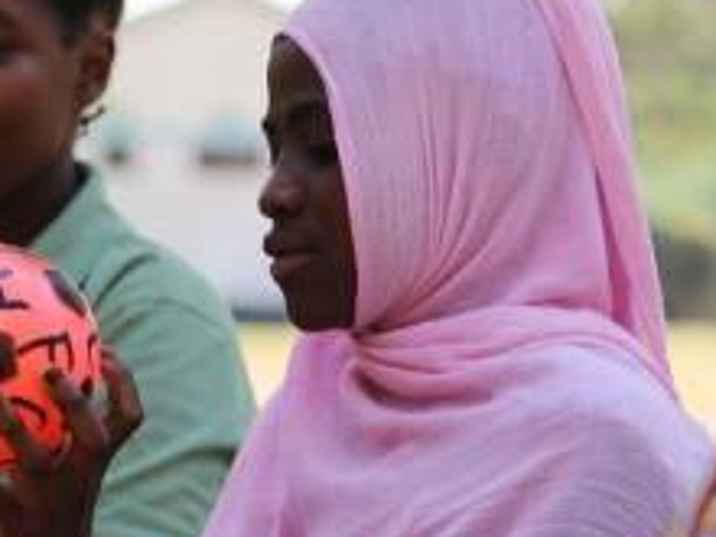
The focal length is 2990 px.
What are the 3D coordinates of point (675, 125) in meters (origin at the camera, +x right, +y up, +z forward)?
(5.88, 2.65, 55.57)

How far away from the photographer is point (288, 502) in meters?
3.03

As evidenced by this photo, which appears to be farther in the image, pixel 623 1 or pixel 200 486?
pixel 623 1

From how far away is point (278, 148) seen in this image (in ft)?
10.1

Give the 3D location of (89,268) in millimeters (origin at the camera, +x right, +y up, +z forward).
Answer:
(-323, 0, 3588)

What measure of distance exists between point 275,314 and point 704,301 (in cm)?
1565

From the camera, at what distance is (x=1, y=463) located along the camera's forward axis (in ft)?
9.43

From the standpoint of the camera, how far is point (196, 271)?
3.61 metres

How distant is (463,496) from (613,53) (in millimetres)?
587

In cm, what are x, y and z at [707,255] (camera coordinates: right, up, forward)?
(573, 21, 4910)

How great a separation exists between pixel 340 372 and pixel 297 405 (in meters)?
0.06

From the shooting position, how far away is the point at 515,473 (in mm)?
2730

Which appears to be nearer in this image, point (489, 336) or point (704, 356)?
point (489, 336)

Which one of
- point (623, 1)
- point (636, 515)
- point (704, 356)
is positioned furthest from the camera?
point (623, 1)

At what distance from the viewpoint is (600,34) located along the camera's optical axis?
10.2ft

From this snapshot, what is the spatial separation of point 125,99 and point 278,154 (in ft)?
129

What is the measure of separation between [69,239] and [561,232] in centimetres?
83

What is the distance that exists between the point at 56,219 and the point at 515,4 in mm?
850

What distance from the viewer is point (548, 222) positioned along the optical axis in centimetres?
304

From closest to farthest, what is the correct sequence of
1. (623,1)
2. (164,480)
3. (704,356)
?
(164,480)
(704,356)
(623,1)

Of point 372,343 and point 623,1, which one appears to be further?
point 623,1

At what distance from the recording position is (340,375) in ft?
10.2

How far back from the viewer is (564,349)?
9.46 feet
